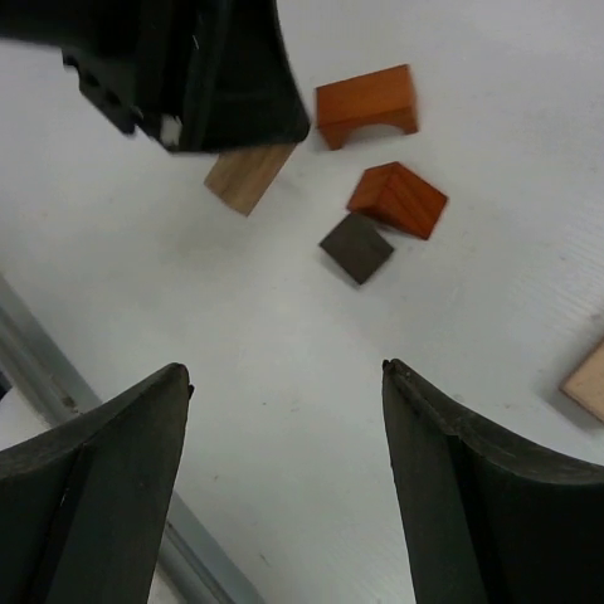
What distance is the dark block located at (354, 244) from the robot's fingertips (m)?

That's about 0.156m.

how far to the medium-brown wood block located at (393, 195) from the fingertips
[m]

0.165m.

